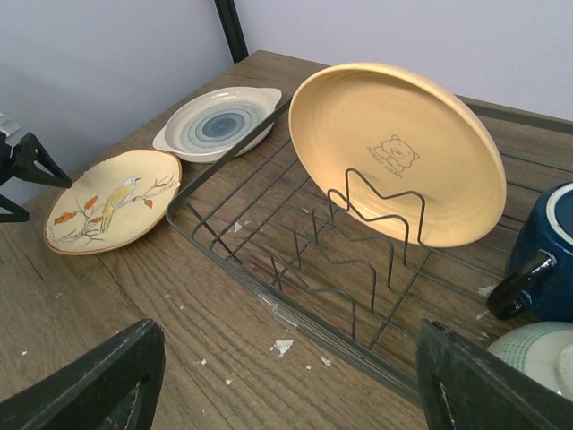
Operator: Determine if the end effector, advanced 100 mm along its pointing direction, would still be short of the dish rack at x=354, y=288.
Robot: Yes.
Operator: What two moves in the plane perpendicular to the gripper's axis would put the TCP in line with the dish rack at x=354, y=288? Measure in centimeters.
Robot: Right by 6.6 cm / down by 14.3 cm.
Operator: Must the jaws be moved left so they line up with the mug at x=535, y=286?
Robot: No.
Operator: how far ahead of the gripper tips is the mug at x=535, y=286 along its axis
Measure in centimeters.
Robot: About 14.1 cm.
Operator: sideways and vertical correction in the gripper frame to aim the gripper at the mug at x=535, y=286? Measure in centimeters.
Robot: Right by 18.3 cm / down by 8.5 cm.
